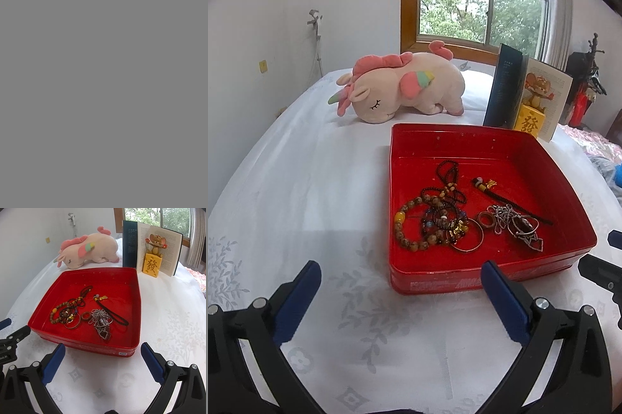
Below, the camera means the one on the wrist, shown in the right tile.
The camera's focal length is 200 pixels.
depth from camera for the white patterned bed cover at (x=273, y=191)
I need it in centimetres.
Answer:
It's about 27.5 centimetres away.
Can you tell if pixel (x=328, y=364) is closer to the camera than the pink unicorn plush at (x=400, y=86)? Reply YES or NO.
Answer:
YES
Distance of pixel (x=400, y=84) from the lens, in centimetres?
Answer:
Roughly 33.3 centimetres from the viewpoint.
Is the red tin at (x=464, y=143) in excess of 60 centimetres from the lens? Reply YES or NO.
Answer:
NO
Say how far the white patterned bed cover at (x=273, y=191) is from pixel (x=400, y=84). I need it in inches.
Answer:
Looks like 12.4 inches.
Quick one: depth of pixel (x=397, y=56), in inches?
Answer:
Around 12.5 inches.
